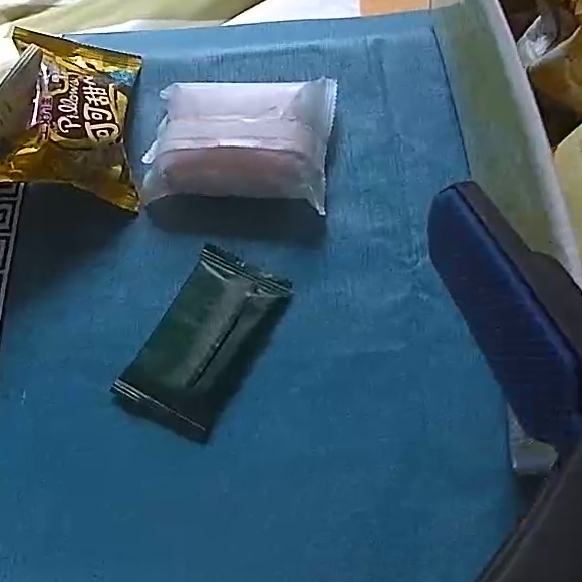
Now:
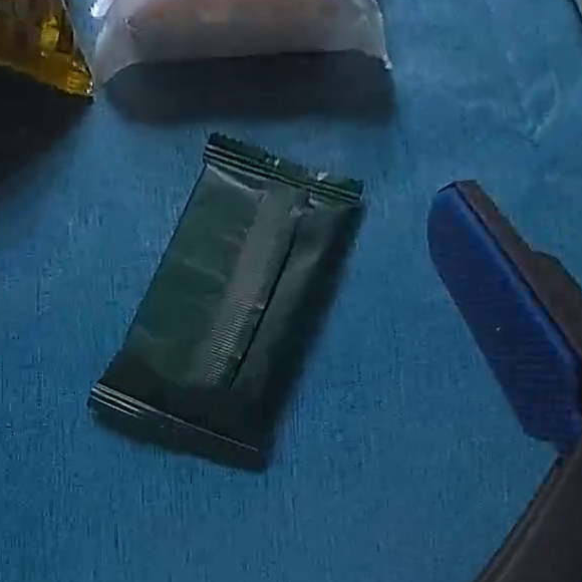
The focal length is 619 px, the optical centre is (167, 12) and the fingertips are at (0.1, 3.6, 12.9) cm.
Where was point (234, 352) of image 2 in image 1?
[197, 369]
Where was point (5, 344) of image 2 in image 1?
[64, 354]
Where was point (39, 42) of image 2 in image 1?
[108, 176]
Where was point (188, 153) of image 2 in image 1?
[190, 252]
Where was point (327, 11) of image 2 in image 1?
[282, 177]
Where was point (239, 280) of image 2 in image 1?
[207, 329]
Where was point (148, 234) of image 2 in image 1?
[159, 298]
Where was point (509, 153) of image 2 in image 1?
[393, 275]
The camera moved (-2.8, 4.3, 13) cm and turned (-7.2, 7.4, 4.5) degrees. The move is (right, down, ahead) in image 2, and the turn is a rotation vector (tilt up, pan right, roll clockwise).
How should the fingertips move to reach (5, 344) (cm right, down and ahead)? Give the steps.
Same point in image 1: (64, 354)
Lens distortion: too large to triangulate
Depth by eye ≈ 17.2 cm
Right of the camera ≈ -5.2 cm
Down from the camera ≈ 10.6 cm
From the fingertips = (right, down, depth) - fingertips = (-5.2, 10.6, 17.2) - (0.1, 3.6, 12.9) = (-5.3, 7.0, 4.3) cm
Is that point where the fingertips would close? no
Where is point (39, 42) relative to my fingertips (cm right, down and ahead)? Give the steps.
Same point in image 1: (108, 176)
Lens distortion: too large to triangulate
Depth by eye ≈ 20.8 cm
Right of the camera = (x - centre x) · depth / focal length = (39 - 167) · 20.8 / 619 = -4.3 cm
Down from the camera = (y - centre y) · depth / focal length = (42 - 12) · 20.8 / 619 = 1.0 cm
From the fingertips = (right, down, depth) - fingertips = (-4.3, 1.0, 20.8) - (0.1, 3.6, 12.9) = (-4.4, -2.6, 7.9) cm
Is that point where the fingertips would close? no
